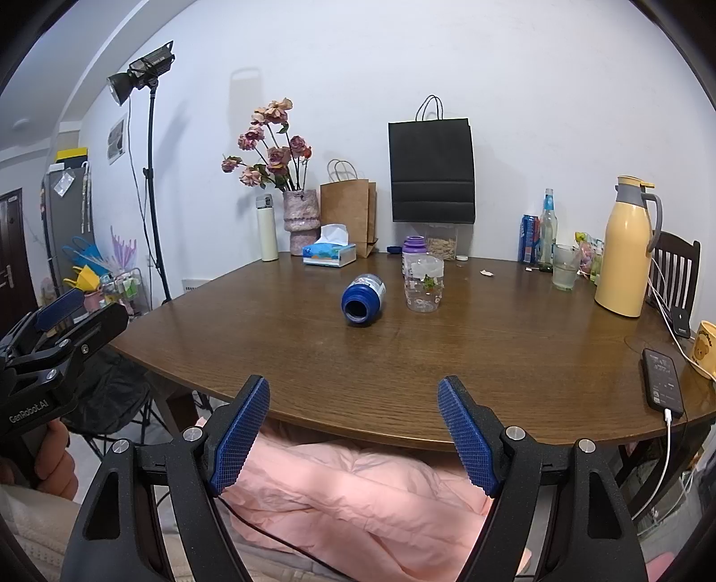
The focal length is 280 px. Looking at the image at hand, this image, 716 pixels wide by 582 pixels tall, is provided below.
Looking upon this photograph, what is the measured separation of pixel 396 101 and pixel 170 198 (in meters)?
1.281

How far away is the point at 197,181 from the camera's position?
1.131 meters

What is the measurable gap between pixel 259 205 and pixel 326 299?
52.0 cm

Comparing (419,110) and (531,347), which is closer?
(531,347)

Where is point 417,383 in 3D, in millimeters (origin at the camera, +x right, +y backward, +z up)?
(71, -299, -90)

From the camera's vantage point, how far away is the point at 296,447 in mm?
303

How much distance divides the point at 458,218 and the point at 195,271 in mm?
1336

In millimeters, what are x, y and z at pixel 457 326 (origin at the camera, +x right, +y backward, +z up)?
(165, -420, -36)

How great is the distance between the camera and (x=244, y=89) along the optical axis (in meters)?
0.878

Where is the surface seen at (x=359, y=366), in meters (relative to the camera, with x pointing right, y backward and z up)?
(0.006, -0.336, -0.078)

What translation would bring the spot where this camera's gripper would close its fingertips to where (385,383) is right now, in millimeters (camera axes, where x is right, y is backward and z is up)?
(35, -174, -54)

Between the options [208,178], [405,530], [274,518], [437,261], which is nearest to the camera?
[405,530]

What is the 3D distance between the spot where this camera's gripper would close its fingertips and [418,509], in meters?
0.167

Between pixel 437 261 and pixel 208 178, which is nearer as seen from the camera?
pixel 437 261

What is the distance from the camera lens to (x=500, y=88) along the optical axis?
0.619 metres

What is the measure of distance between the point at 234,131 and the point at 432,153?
88.1 cm

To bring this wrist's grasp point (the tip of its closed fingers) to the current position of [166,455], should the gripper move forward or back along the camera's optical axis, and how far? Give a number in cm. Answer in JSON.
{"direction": "back", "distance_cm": 7.2}

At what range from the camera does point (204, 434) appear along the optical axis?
2.73 inches

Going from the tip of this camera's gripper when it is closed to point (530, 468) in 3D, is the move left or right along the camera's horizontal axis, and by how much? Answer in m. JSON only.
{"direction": "right", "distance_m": 0.047}

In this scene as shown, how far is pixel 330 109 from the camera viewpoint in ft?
2.728

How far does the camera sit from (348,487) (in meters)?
0.212

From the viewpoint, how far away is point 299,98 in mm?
843

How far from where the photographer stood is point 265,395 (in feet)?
0.340

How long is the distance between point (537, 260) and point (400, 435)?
2.722 feet

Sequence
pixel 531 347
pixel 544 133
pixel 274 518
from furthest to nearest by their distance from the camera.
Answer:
pixel 544 133 > pixel 531 347 > pixel 274 518

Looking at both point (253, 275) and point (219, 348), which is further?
point (253, 275)

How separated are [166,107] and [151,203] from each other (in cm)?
81.2
